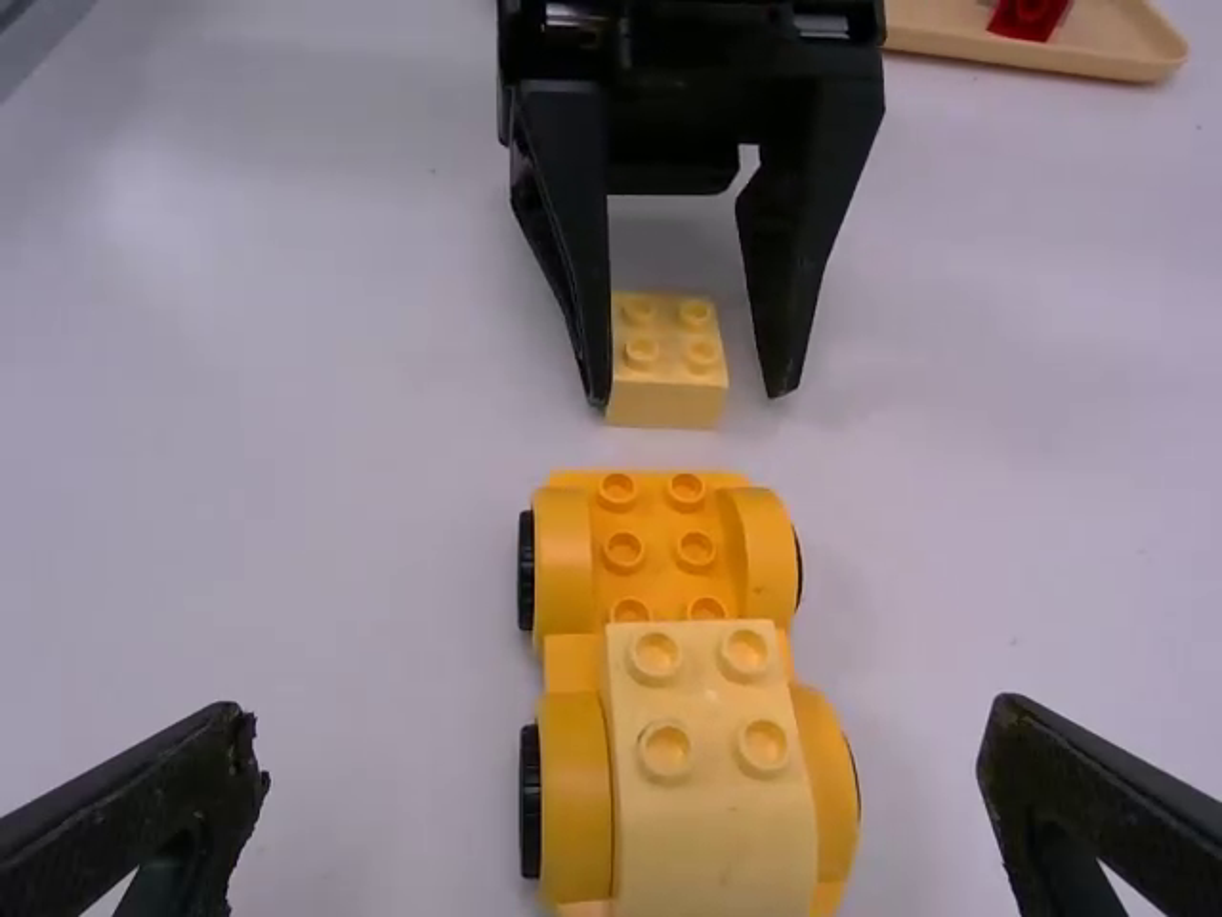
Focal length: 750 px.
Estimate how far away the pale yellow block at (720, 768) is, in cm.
12.4
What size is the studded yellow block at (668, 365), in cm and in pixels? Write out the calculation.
Real span ≈ 4.0 cm
Edges: (665, 426), (672, 294)
Span in pixels = √((672 − 665)² + (426 − 294)²) = 132 px
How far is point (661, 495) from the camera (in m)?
0.178
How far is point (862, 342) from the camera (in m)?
0.249
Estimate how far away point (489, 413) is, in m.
0.213
